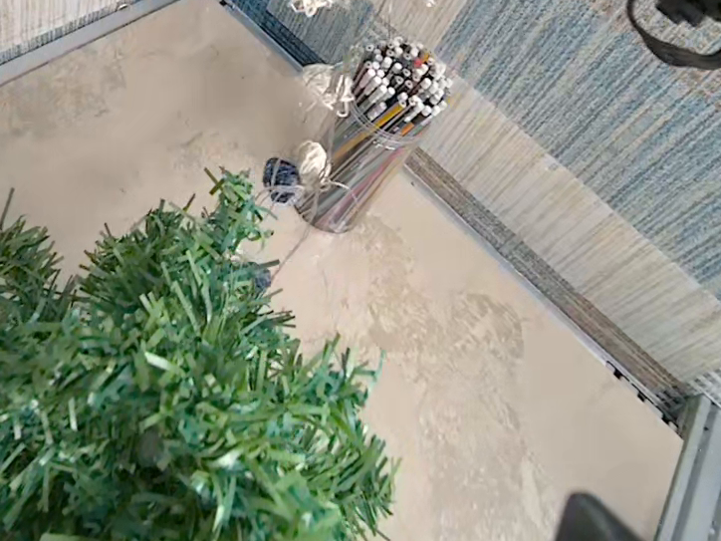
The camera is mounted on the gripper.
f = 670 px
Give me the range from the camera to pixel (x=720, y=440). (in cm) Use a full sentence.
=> The camera is separated from pixel (x=720, y=440) by 79.0 cm.
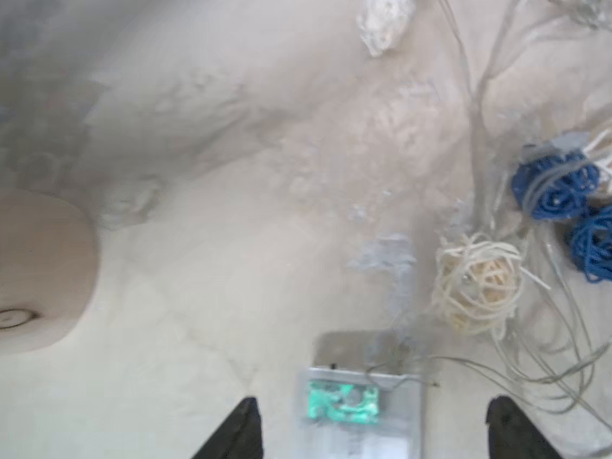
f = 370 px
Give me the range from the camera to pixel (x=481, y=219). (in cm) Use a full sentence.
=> The camera is separated from pixel (x=481, y=219) by 14.9 cm.
